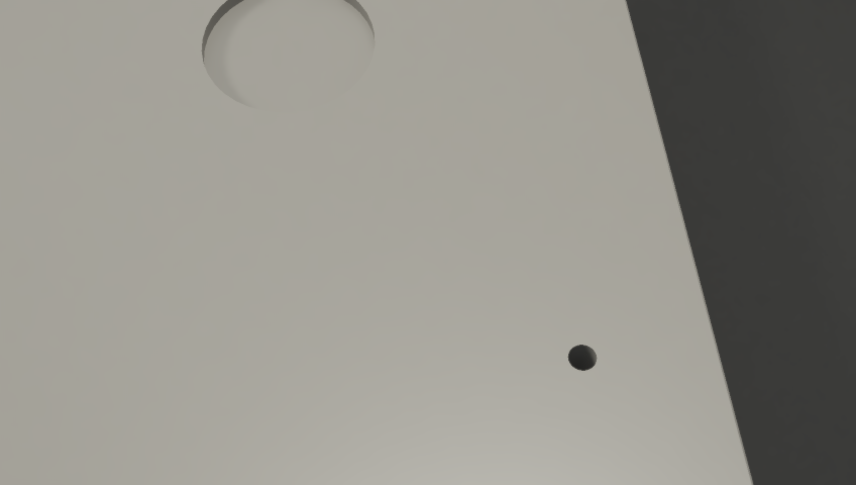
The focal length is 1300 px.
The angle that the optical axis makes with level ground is 59 degrees.
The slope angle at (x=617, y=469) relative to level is 0 degrees.
